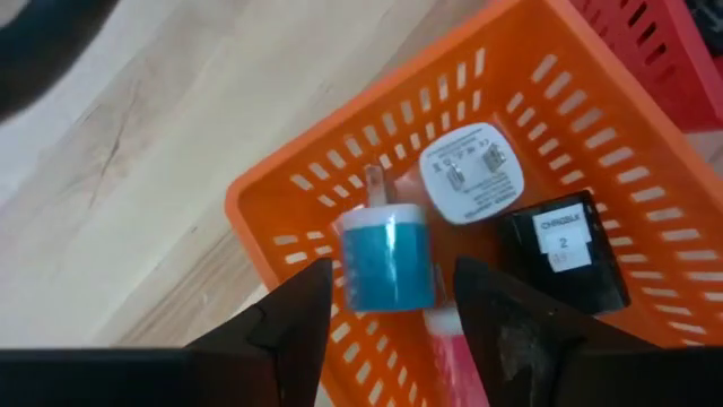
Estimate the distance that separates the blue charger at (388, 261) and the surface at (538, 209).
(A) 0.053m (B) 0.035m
A
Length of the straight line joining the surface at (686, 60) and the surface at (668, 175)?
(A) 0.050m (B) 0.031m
B
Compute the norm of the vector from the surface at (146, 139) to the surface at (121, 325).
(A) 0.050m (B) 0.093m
B
